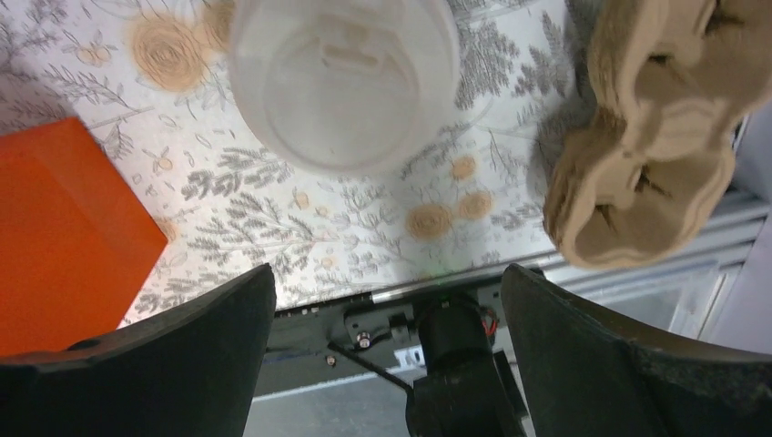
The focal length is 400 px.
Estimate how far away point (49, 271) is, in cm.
20.8
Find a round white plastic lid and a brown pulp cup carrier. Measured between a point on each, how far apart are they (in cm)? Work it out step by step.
Round white plastic lid: at (344, 64), depth ≈ 14.2 cm
Brown pulp cup carrier: at (679, 58), depth ≈ 24.2 cm
Difference in the image plane ≈ 20.2 cm
Depth difference = 24.2 - 14.2 = 10.0 cm
Straight-line distance = sqrt(difference in the image plane^2 + depth difference^2) = sqrt(20.2^2 + 10.0^2) = 22.5 cm
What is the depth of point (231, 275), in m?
0.350
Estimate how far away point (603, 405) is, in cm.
7.9
